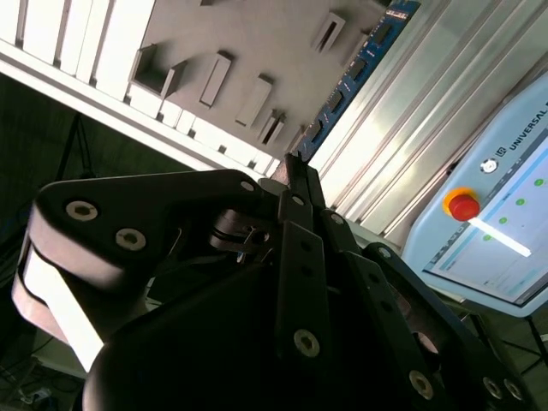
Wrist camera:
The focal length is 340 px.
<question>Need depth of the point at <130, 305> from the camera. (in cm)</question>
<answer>7.1</answer>
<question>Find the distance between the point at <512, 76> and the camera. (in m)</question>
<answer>0.341</answer>
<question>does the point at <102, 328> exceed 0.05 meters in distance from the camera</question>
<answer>Yes</answer>
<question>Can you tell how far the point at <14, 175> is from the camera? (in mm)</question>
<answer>1378</answer>
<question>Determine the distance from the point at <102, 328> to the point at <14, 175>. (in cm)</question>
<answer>167.6</answer>
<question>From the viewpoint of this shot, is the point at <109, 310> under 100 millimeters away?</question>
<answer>Yes</answer>
